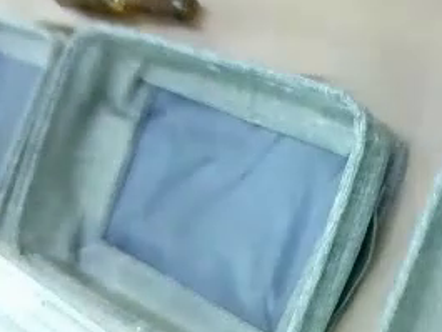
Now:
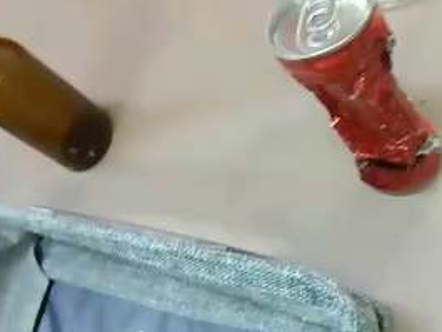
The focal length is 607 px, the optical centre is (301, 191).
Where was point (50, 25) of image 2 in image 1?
out of view
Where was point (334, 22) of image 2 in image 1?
out of view
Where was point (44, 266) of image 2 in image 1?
out of view
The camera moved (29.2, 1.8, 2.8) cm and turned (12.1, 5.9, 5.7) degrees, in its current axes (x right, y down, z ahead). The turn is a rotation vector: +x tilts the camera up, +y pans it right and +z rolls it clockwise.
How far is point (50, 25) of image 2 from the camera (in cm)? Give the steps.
Same point in image 1: out of view, so can't triangulate
Depth by eye ≈ 51.9 cm
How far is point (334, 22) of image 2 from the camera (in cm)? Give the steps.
Same point in image 1: out of view, so can't triangulate
Depth by eye ≈ 25.9 cm
